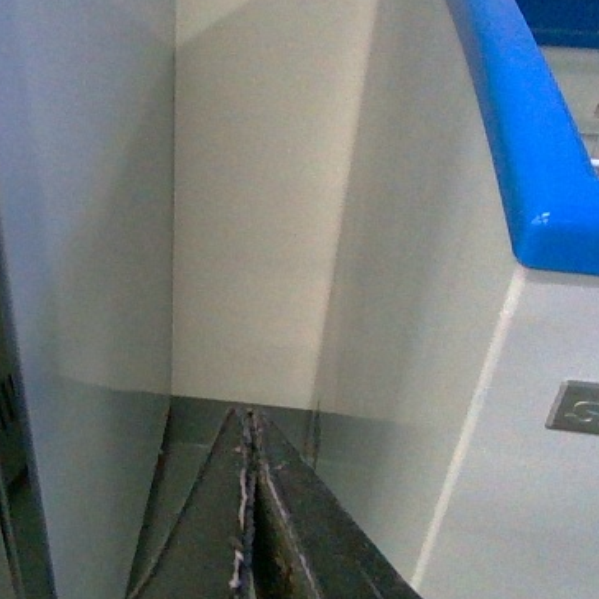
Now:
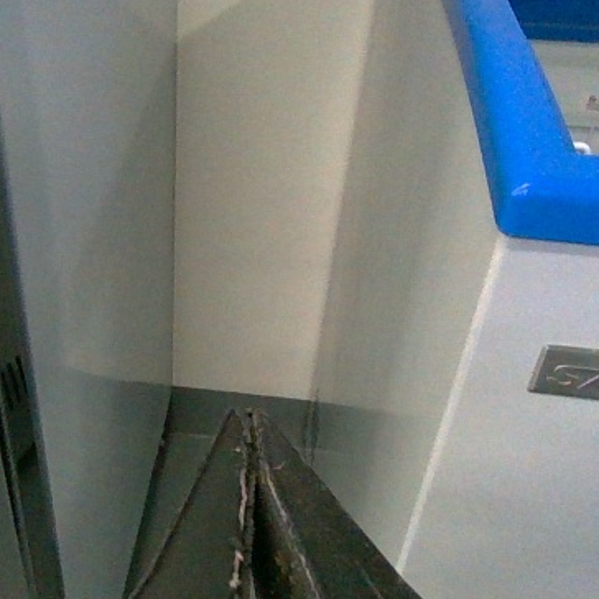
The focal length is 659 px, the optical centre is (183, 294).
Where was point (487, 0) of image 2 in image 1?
[499, 10]
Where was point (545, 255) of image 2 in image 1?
[566, 287]
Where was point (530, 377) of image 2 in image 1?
[548, 413]
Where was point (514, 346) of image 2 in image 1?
[531, 381]
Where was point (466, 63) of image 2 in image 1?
[477, 77]
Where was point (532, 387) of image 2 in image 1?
[550, 423]
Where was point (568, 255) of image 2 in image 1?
[591, 287]
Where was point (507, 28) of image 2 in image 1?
[521, 41]
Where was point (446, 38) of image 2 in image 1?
[455, 49]
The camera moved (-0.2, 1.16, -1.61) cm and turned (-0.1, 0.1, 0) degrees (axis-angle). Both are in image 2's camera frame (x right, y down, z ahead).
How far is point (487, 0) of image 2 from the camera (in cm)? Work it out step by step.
In image 1: (499, 10)
Lens distortion: small
Without the rotation = (499, 10) rotated by (0.1, -0.1, 0) degrees = (498, 9)
Parallax in x = 498 − 487 = 11 px
Pixels from centre = 498 − 183 = 315 px
Depth = (focal length × move right − pixels from centre × move ahead) / parallax = (659 × (-0.2) − 315 × (-1.61)) / 11 = (-131.8 − (-507.15)) / 11 = 375.35 / 11 = 34.1 cm
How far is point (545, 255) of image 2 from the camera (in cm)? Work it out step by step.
In image 1: (566, 287)
Lens distortion: small
Without the rotation = (566, 287) rotated by (0.1, -0.1, 0) degrees = (564, 286)
Parallax in y = 286 − 255 = 31 px
Pixels from centre = 286 − 294 = -8 px
Depth = (focal length × move down − pixels from centre × move ahead) / parallax = (659 × 1.16 − (-8) × (-1.61)) / 31 = (764.44 − 12.88) / 31 = 751.56 / 31 = 24.2 cm
